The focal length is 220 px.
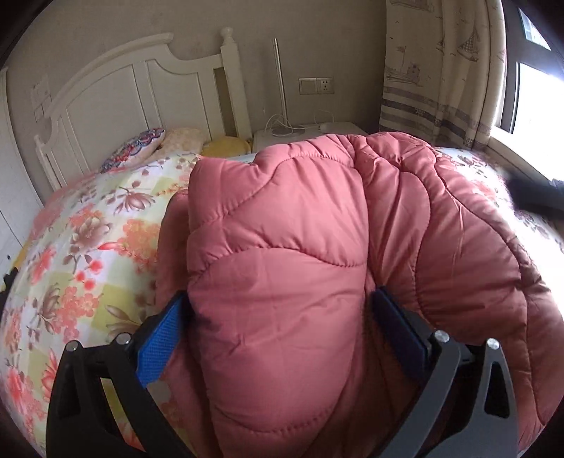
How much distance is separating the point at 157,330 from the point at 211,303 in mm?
28

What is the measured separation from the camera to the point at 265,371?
2.90 inches

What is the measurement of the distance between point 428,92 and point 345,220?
0.883 m

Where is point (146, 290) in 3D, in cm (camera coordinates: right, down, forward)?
(-14.9, 6.4, 20.2)

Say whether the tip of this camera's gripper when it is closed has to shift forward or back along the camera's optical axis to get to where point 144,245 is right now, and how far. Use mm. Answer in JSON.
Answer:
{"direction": "forward", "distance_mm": 110}

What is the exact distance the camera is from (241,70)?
787mm

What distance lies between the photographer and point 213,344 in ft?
0.268

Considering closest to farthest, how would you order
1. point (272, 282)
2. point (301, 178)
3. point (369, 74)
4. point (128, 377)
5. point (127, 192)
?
point (128, 377), point (272, 282), point (301, 178), point (127, 192), point (369, 74)

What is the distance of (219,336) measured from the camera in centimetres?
8.2

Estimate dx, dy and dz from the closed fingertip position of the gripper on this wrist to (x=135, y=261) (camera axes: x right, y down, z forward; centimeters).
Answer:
(-17.6, 0.1, 9.0)

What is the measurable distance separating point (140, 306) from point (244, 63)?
1.035 meters

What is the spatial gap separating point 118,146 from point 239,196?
4.150ft

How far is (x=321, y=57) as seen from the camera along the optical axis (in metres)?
0.777

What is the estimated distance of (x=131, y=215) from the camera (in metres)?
0.264

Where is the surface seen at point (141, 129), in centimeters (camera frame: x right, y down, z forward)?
(-72.4, -53.1, 86.5)

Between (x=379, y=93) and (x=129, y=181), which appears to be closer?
(x=129, y=181)

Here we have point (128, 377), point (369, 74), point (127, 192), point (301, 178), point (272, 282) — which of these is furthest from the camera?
point (369, 74)

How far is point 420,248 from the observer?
10.6cm

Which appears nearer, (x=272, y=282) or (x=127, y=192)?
(x=272, y=282)

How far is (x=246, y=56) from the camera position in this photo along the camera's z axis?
0.745 m

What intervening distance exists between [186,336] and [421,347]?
11.2 centimetres

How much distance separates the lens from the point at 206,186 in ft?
0.352

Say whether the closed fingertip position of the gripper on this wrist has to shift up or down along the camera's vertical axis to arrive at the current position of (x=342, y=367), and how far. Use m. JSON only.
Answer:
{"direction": "down", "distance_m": 0.029}

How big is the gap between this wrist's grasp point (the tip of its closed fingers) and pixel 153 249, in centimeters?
19.7

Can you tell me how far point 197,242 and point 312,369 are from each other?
7.8 centimetres

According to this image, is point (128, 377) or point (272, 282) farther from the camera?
point (272, 282)

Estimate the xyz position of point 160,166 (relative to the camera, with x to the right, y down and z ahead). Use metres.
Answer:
(-0.229, -0.125, 0.355)
